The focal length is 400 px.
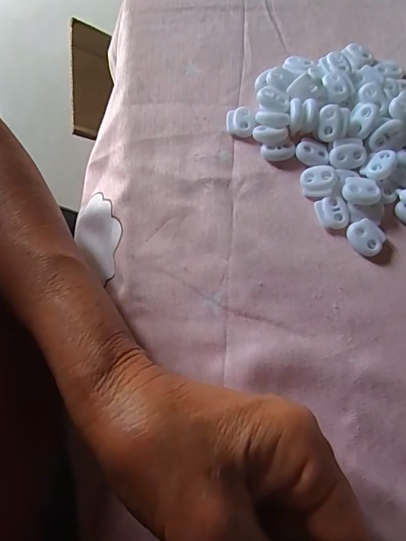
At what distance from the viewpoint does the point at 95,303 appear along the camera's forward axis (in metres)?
0.178

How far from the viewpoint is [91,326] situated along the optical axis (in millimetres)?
167

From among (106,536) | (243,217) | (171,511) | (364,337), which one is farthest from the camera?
(243,217)

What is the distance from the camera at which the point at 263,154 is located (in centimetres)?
26.1

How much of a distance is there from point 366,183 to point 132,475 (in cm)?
20.4

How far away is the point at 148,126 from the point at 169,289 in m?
0.113

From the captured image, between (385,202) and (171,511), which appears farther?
(385,202)

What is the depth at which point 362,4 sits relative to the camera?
30.7 cm

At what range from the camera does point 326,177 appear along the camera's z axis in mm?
246

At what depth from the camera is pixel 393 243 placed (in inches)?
9.61

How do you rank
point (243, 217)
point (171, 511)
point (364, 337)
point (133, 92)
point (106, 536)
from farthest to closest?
point (133, 92) > point (243, 217) > point (364, 337) > point (106, 536) > point (171, 511)

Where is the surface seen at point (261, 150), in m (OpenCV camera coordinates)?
(0.038, -0.078, 0.261)

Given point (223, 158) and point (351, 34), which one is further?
point (351, 34)

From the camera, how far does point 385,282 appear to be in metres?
0.236

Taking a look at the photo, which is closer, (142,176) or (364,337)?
(364,337)

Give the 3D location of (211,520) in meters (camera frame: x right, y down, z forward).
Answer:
(0.003, 0.082, 0.132)

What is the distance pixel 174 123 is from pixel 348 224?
12.9 centimetres

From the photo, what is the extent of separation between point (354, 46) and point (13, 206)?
0.253 meters

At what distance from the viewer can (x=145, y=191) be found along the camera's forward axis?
251 millimetres

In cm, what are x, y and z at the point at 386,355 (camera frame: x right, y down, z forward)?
(10.0, 4.6, 22.1)

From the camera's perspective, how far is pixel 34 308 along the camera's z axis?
0.177 m

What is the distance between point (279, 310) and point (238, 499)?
109mm

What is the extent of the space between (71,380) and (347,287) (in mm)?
158
